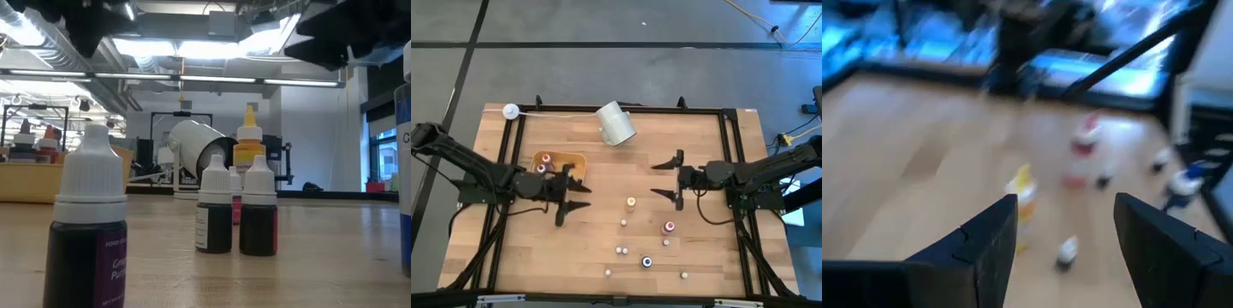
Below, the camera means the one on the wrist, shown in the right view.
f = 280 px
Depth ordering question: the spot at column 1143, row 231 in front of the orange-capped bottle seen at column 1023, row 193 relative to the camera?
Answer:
Yep
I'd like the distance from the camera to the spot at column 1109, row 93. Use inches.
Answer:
28.0 in
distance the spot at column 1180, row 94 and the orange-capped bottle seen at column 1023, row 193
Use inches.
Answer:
19.9 in
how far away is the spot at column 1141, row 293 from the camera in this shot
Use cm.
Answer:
8.1 cm
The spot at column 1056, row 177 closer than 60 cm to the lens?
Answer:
Yep
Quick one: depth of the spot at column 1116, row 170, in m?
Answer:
0.493 m
